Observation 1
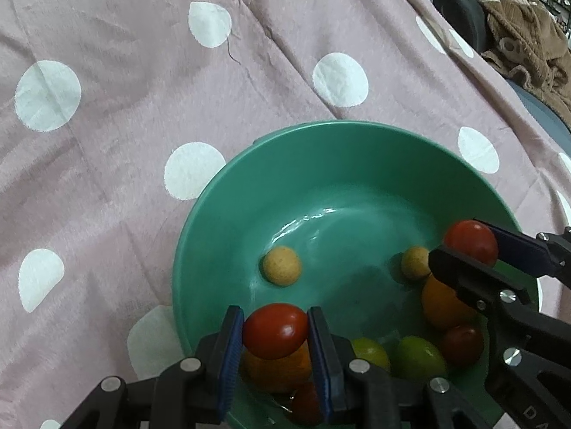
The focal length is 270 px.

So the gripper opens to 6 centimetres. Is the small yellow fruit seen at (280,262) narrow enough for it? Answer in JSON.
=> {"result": true}
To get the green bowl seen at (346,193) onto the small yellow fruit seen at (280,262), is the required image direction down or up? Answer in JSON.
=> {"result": "down"}
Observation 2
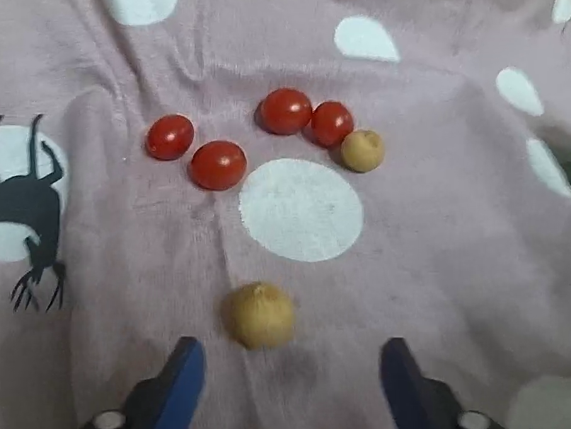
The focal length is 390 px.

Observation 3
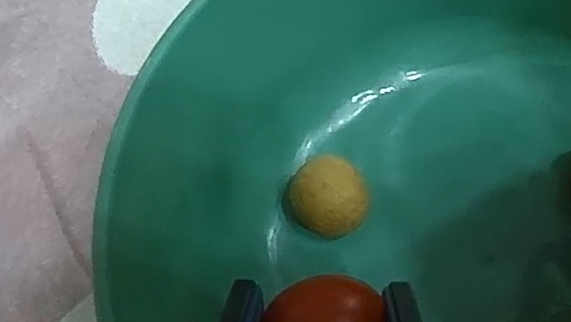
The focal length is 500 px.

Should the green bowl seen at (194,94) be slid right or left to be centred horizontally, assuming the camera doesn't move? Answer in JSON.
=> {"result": "right"}
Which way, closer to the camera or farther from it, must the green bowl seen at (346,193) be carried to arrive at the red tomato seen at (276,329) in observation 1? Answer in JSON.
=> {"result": "closer"}
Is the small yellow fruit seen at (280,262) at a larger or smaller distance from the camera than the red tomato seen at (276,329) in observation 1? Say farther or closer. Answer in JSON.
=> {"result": "farther"}
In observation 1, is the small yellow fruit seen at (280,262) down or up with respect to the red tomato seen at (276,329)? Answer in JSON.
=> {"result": "up"}
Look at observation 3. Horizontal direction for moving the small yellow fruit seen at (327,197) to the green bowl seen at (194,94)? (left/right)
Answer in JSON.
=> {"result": "left"}
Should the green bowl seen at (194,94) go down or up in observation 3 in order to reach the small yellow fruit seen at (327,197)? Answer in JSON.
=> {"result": "down"}
